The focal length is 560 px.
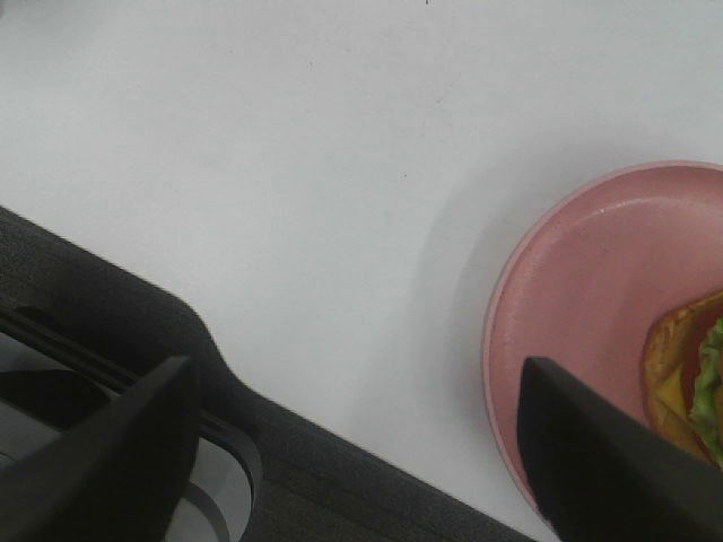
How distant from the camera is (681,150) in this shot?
0.32 meters

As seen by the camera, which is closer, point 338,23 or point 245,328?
point 245,328

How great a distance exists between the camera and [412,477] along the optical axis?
0.953 ft

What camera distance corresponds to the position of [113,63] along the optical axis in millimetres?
310

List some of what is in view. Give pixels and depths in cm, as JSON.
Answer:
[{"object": "pink plate", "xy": [564, 282], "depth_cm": 30.2}, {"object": "burger", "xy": [686, 381], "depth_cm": 25.8}, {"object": "dark edge strip", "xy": [282, 451], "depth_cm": 81.3}]

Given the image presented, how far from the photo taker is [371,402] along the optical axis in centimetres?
29.2

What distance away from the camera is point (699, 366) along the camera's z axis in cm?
25.4

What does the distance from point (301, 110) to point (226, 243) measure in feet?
0.28

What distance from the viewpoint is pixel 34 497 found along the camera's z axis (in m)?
0.07

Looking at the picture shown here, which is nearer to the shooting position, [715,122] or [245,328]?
[245,328]

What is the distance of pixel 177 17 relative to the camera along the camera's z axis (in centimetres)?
31.7

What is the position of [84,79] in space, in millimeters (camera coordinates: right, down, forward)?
(-150, -92, 308)

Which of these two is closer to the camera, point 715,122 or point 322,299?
point 322,299

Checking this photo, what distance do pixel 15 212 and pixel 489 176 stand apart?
253 millimetres

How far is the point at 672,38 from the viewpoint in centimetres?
33.4

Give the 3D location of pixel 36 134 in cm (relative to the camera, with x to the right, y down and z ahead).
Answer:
(-17.2, -6.1, 30.2)

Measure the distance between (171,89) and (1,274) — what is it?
0.68 m

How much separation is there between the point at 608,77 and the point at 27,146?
0.32 metres
